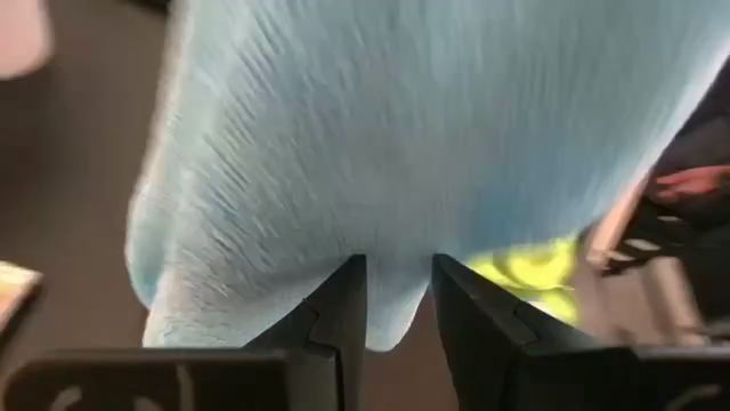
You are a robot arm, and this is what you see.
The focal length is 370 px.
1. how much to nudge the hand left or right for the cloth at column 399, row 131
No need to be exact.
2 mm to the left
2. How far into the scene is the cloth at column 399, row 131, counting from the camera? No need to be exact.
approx. 92 mm
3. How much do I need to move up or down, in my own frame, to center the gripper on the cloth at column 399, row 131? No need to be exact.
42 mm up
